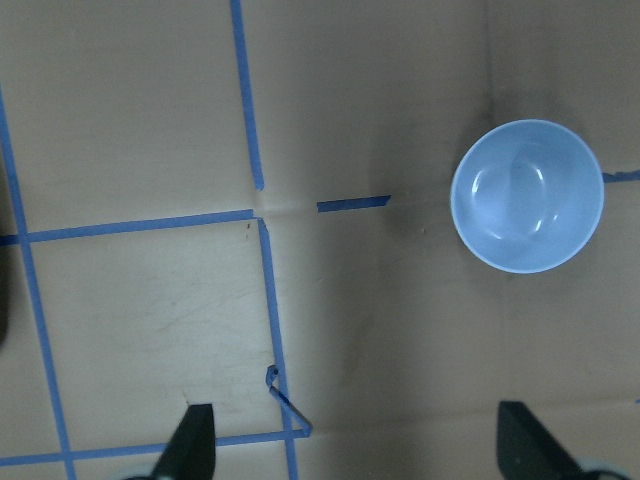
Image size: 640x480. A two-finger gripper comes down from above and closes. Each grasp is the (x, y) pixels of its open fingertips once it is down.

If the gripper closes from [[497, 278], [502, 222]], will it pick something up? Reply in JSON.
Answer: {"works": true}

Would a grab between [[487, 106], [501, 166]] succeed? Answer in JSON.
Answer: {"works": true}

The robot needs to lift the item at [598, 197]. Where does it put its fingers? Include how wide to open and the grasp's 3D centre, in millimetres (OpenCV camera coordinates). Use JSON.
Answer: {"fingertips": [[497, 285], [501, 210]], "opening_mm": 72, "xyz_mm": [167, 8, 440]}

